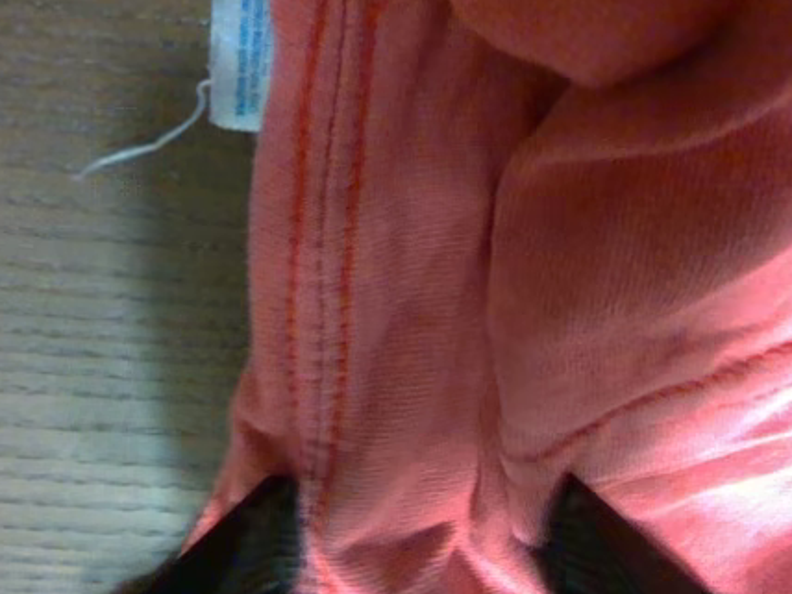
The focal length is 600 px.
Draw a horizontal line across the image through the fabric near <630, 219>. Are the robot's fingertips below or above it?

below

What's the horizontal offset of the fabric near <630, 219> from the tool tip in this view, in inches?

right 1.0

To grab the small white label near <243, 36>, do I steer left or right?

left

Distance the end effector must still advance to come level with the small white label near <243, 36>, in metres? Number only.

0.014

